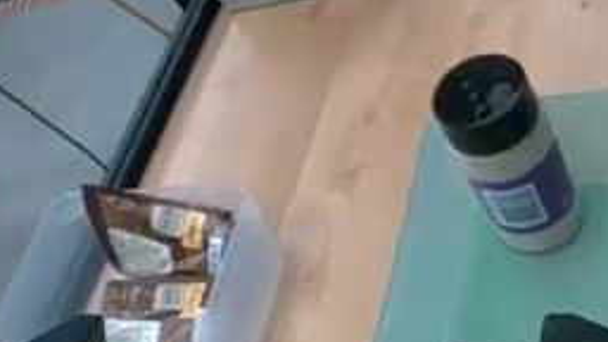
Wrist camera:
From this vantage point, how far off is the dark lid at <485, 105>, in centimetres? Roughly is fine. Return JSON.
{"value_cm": 34}

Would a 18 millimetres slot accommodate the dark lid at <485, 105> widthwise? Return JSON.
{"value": false}

